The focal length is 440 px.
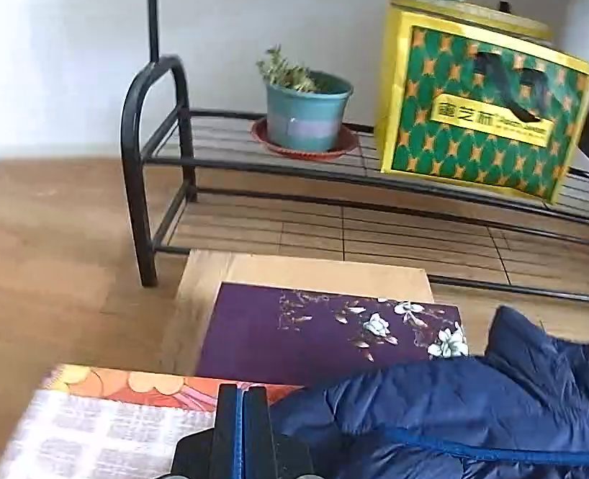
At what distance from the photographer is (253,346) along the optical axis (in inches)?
18.43

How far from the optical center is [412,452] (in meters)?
0.236

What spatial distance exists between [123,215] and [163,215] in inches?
5.86

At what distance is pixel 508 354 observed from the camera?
29.8 centimetres

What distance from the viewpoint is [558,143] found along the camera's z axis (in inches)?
24.62

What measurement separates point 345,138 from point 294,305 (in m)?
0.361

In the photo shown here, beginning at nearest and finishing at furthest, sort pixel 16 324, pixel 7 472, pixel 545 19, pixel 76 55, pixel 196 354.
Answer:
pixel 7 472 < pixel 196 354 < pixel 16 324 < pixel 545 19 < pixel 76 55

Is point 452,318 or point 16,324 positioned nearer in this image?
point 452,318

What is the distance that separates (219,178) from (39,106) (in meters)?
0.624

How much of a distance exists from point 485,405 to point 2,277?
2.977ft

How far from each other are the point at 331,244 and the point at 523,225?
0.541 m

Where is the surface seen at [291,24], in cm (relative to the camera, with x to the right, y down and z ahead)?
(0.6, -51.0, 96.8)

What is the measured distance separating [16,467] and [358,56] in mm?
1034

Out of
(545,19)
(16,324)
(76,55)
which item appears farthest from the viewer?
(76,55)

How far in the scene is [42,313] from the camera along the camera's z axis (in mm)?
725

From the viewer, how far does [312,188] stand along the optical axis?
1.085 metres

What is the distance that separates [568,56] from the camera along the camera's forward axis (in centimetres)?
55.0

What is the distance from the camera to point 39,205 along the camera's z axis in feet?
3.297

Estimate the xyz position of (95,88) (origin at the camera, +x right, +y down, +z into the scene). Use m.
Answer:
(-0.538, -0.437, 1.105)

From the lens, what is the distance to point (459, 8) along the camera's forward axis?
1.953 ft

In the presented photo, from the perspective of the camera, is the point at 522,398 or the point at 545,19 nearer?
the point at 522,398

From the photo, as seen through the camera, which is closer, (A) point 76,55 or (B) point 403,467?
(B) point 403,467

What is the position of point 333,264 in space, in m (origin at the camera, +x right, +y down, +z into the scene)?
(0.063, 0.039, 0.710)
